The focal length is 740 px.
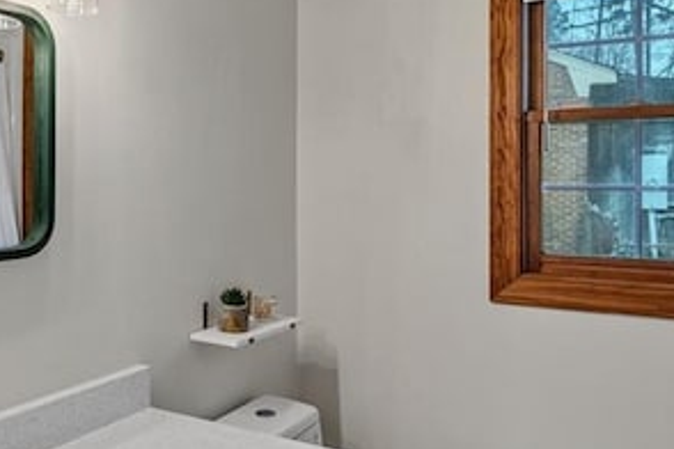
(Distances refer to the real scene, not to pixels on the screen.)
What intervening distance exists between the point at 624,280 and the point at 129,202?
1.43 meters

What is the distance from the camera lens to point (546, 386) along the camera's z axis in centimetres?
236

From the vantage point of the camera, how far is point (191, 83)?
1998 mm

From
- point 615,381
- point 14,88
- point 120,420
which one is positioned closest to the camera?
point 14,88

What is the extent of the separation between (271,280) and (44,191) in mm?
1070

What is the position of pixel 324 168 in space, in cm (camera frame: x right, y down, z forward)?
(-6, -20, 258)

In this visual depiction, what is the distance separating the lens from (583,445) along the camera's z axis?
2.33 m

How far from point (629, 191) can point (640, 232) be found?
0.12 meters

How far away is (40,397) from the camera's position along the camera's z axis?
4.96 ft

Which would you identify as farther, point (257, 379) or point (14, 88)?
point (257, 379)

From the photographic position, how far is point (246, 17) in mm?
2267

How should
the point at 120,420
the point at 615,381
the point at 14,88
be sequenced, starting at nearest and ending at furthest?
1. the point at 14,88
2. the point at 120,420
3. the point at 615,381

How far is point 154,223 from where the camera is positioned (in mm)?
1876

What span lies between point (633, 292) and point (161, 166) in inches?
53.8

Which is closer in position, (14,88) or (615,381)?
(14,88)

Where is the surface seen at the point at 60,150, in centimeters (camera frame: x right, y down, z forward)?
(-61, -16, 156)

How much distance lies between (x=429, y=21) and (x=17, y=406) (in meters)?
1.69

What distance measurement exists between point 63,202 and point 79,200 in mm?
52

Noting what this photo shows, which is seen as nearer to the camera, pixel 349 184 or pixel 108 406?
pixel 108 406

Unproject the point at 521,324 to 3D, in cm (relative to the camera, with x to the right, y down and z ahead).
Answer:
(53, 29, 237)

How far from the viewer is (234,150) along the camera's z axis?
2.23 metres

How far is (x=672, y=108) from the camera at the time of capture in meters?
2.25

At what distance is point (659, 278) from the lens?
2286mm
